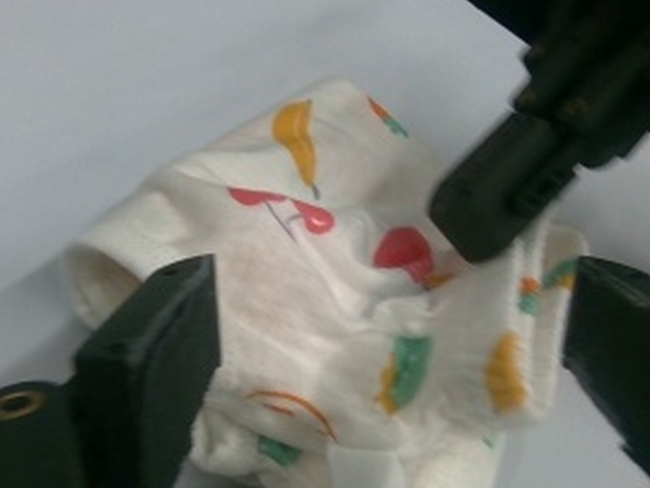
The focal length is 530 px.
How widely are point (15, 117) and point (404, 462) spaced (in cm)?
15.6

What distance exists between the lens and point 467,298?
143 mm

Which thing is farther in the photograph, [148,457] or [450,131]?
[450,131]

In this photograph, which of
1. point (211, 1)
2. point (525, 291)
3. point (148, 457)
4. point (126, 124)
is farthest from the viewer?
point (211, 1)

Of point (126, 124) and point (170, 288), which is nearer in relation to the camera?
point (170, 288)

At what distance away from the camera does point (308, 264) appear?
0.13 m

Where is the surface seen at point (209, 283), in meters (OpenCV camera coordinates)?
(-0.019, 0.007, 0.089)

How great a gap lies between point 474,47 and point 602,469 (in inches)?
10.91

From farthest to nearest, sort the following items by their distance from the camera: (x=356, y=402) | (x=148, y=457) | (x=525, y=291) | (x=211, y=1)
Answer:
1. (x=211, y=1)
2. (x=525, y=291)
3. (x=356, y=402)
4. (x=148, y=457)

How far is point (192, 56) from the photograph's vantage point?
22.3cm

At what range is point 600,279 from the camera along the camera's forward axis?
0.298 feet

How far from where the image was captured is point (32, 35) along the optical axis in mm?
195

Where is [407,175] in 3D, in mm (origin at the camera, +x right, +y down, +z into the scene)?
(32, -27, 203)

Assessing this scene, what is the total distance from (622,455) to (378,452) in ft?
0.40

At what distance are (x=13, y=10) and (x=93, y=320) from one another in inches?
5.38

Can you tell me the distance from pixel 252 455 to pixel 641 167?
0.34 metres

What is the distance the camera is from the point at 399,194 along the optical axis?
19.4cm

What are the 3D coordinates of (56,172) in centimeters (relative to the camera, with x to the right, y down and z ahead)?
(-8.1, -2.2, 16.3)

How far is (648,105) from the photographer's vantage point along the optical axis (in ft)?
0.42

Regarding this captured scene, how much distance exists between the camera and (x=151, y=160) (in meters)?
0.18

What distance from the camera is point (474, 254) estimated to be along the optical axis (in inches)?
5.77

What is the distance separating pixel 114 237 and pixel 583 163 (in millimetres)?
121

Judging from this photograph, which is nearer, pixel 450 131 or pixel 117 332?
pixel 117 332
